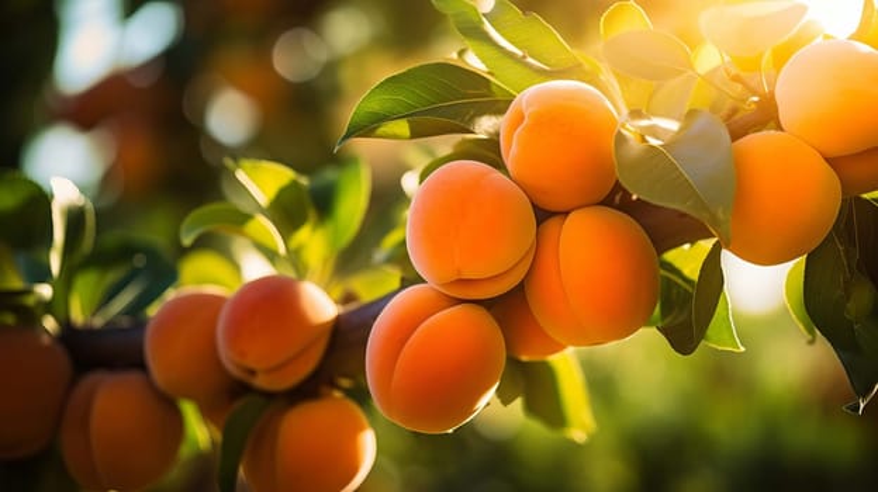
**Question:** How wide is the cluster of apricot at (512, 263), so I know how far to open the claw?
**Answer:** 8.2 cm

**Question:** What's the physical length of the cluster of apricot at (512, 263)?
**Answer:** 12.3 cm

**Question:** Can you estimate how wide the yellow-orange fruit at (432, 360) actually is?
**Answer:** 4.6 cm

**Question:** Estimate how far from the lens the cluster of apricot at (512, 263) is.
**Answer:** 53.0 cm

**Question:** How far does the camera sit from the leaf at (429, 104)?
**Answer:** 57.7 cm

